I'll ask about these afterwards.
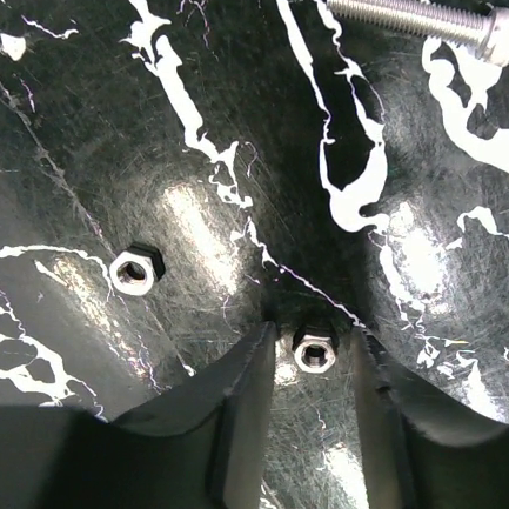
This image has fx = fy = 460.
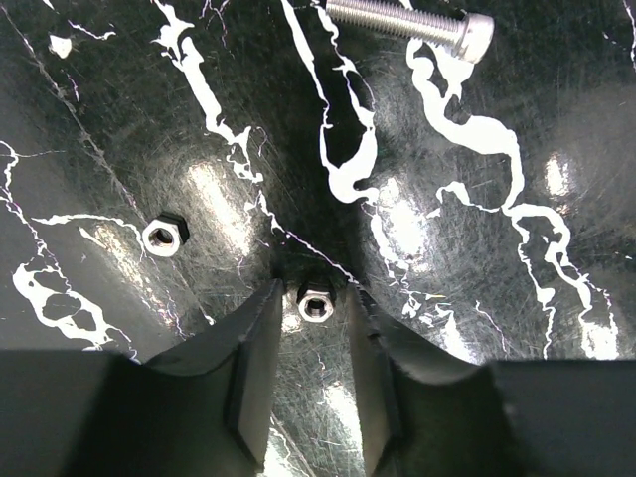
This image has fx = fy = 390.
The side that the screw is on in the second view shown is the right.
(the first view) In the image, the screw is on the right.
